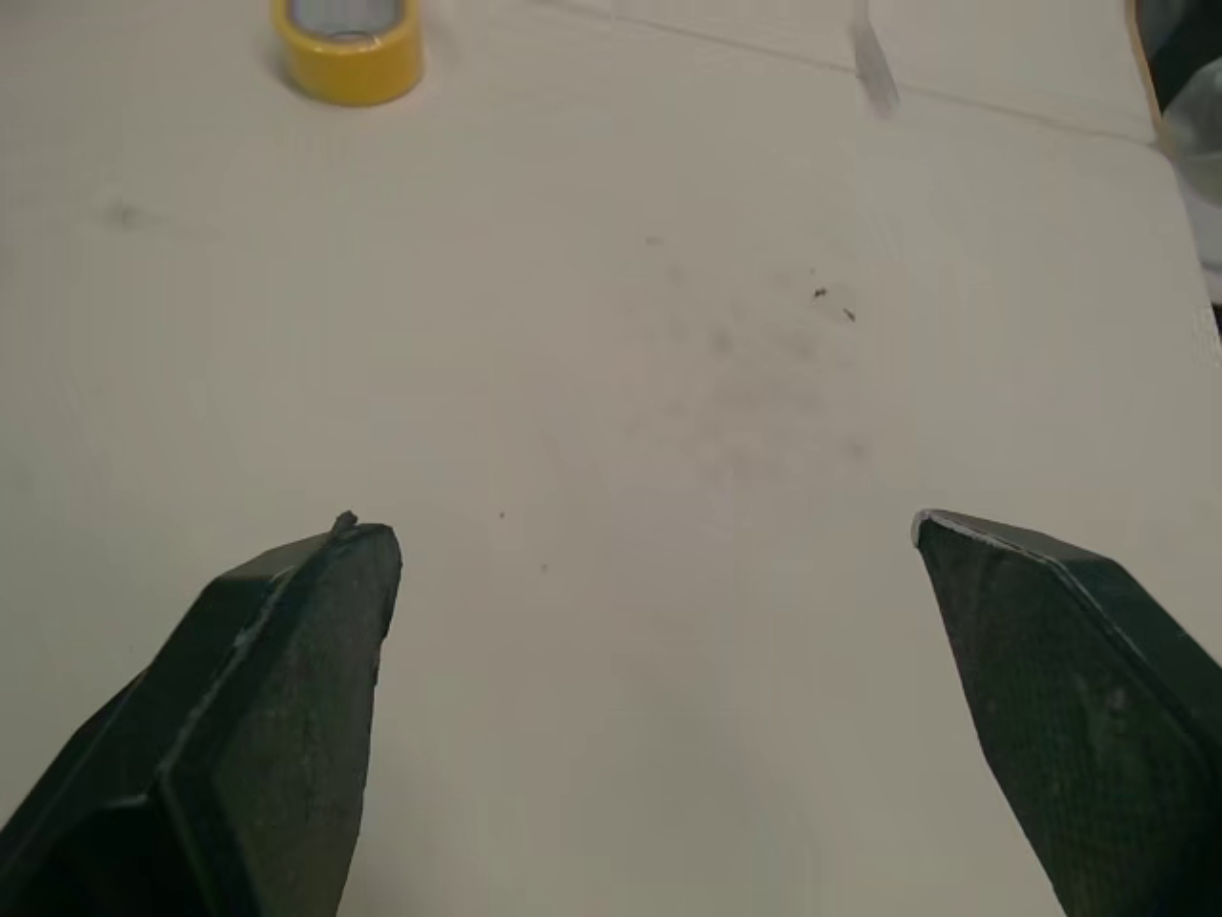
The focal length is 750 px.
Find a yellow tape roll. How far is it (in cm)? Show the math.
Location: (348, 42)
Endpoints: (285, 53), (422, 53)
Apparent size = 422 - 285 = 137 px
Real size ≈ 4.3 cm
Distance = focal length * real size / apparent size = 750 * 4.3 / 137 = 23.5 cm
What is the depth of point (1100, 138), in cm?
29.8
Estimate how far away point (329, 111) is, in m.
0.24
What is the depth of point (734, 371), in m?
0.22
